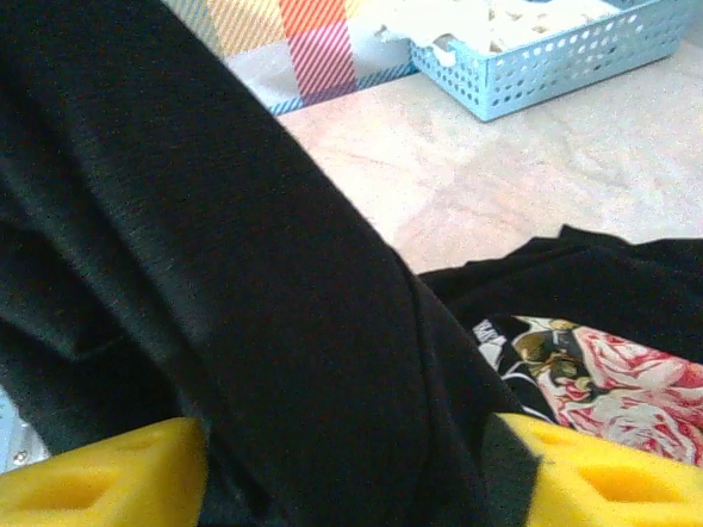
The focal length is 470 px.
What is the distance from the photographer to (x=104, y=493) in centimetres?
6.6

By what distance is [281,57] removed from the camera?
647 millimetres

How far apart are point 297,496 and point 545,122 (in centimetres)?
55.3

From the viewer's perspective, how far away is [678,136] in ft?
1.604

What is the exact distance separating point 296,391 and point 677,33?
2.258 feet

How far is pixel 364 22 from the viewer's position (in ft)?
2.134

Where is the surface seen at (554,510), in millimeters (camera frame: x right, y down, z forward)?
(28, 34, 65)

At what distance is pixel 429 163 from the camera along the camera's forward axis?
522 mm

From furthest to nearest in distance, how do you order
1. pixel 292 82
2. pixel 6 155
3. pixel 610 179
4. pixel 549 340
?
1. pixel 292 82
2. pixel 610 179
3. pixel 549 340
4. pixel 6 155

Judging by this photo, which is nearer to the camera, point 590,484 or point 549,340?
point 590,484

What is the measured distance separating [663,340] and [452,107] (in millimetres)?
378

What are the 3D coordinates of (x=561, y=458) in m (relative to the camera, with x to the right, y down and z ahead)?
(0.032, 0.030, 0.072)

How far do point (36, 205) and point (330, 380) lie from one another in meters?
0.053

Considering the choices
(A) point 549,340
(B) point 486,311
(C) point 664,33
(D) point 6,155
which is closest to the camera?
(D) point 6,155

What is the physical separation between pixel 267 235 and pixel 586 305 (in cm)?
32.3

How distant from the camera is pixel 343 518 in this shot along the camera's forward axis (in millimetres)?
84

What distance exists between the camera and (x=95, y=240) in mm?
66

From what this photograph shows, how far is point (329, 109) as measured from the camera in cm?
63.6

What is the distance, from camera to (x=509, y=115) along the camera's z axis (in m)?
0.560

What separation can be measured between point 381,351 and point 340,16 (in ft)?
2.133

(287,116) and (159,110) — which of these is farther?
(287,116)

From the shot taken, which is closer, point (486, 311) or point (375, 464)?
point (375, 464)

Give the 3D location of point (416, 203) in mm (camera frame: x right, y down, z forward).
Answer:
(66, -62, 483)
